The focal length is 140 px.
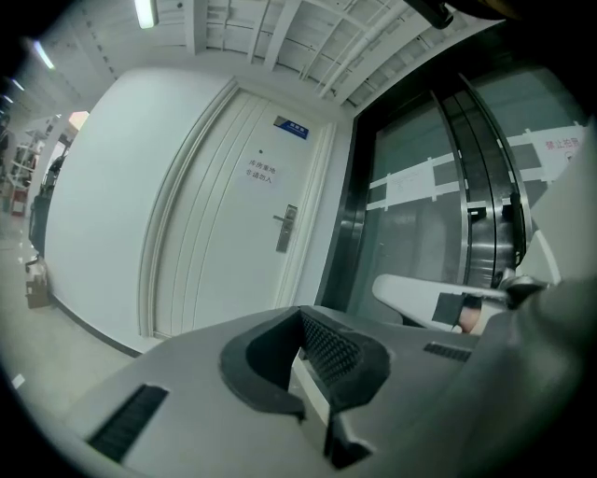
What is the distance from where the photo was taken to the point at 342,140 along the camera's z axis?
114.9 centimetres

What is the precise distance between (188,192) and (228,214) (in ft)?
1.005

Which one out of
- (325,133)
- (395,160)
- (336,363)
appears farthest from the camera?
(325,133)

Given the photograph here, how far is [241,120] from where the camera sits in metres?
0.855

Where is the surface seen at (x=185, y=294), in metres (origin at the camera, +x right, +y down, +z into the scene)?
(-0.757, 0.375, 0.738)

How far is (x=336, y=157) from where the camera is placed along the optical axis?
1111 mm

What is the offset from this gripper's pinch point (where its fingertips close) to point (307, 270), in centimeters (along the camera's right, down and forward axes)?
(4.4, 18.3, 89.1)

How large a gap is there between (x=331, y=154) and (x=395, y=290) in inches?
50.17

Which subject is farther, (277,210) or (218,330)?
(277,210)

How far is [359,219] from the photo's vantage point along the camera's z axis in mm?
1019

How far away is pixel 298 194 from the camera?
3.355ft

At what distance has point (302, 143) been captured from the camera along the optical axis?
103.3 centimetres

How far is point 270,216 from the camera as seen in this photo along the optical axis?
949 mm

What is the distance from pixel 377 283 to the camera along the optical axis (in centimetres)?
10.7

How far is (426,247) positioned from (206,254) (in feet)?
4.050

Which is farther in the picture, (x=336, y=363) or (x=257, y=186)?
(x=257, y=186)

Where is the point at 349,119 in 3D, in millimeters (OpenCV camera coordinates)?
(531, -1284, 1208)

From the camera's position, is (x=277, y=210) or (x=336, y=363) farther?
(x=277, y=210)

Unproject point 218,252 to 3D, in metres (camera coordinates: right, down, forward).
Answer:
(-0.521, 0.095, 0.826)

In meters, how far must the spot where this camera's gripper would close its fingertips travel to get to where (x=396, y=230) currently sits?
0.838

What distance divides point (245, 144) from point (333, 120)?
88.8 cm

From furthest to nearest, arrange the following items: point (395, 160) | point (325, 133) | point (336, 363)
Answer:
point (325, 133) → point (395, 160) → point (336, 363)

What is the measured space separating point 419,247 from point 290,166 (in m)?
0.984

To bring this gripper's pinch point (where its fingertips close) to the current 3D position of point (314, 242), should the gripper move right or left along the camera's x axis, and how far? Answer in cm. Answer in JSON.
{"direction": "right", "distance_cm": 10.0}

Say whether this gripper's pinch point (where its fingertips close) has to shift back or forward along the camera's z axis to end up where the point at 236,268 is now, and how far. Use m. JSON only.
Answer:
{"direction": "forward", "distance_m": 0.754}

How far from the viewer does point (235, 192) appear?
86.4cm

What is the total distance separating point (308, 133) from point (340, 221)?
2.691ft
